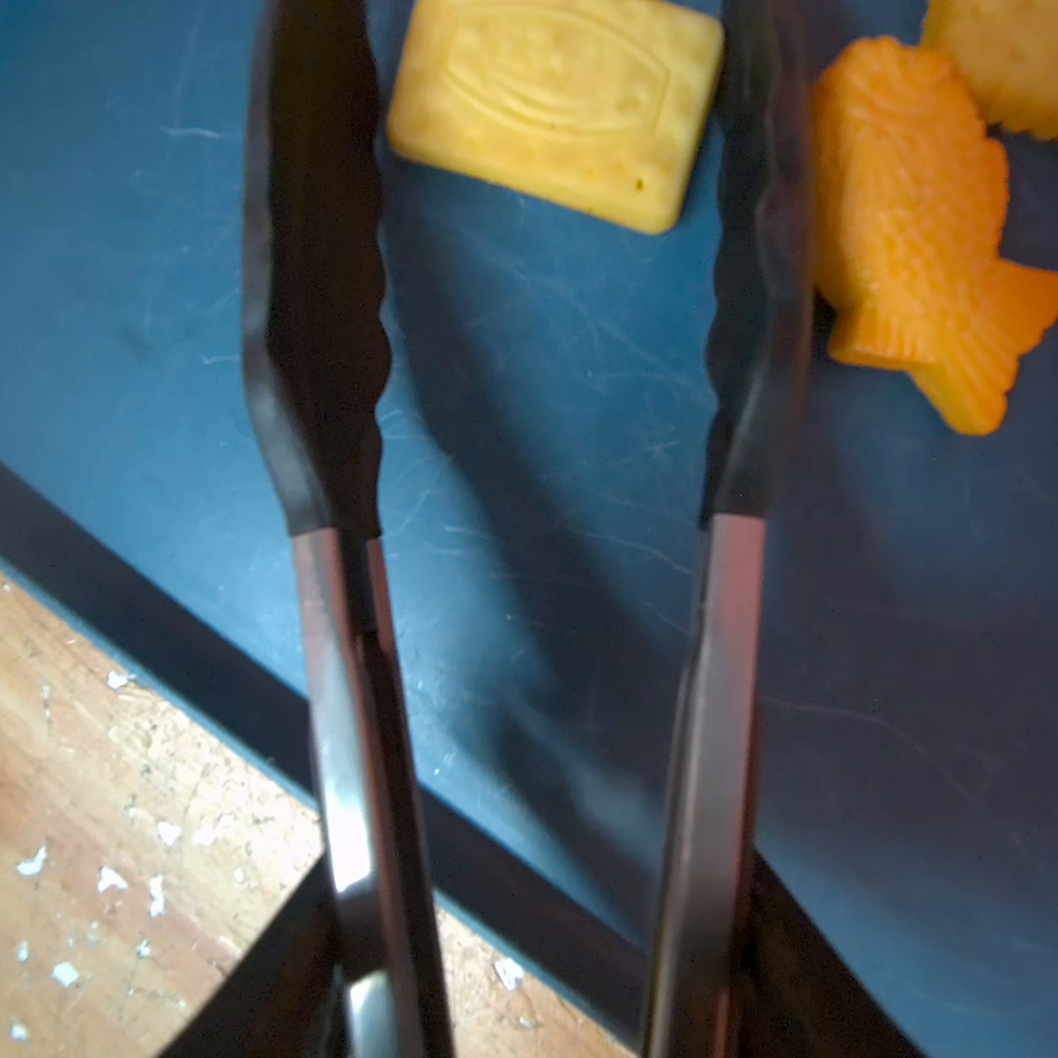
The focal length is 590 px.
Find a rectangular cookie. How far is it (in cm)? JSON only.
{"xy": [555, 99], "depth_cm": 10.5}
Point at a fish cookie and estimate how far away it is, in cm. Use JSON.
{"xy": [912, 231], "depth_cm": 9.9}
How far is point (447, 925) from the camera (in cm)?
12.8
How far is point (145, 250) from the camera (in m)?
0.122
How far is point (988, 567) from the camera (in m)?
0.114
